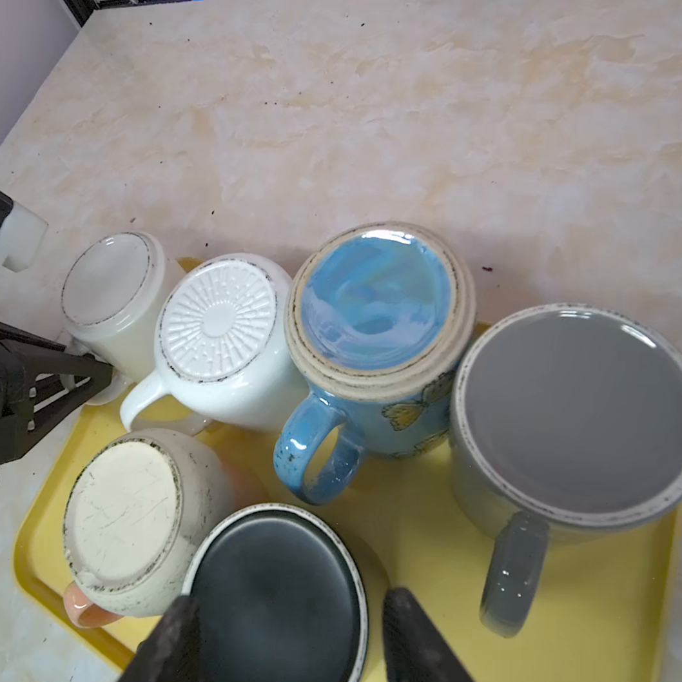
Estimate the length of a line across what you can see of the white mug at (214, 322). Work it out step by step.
Real size ≈ 9.0 cm
Endpoints: (213, 419), (216, 257)
Size in pixels = √((216 - 213)² + (419 - 257)²) = 162 px
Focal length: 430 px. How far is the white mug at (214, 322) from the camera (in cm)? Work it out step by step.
Depth = focal length × real size / size in pixels = 430 × 9.0 / 162 = 23.9 cm
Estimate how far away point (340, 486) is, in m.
0.259
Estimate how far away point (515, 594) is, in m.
0.159
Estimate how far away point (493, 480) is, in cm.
14.7
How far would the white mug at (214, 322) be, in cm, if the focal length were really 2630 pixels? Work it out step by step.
Depth = focal length × real size / size in pixels = 2630 × 9.0 / 162 = 146.1 cm
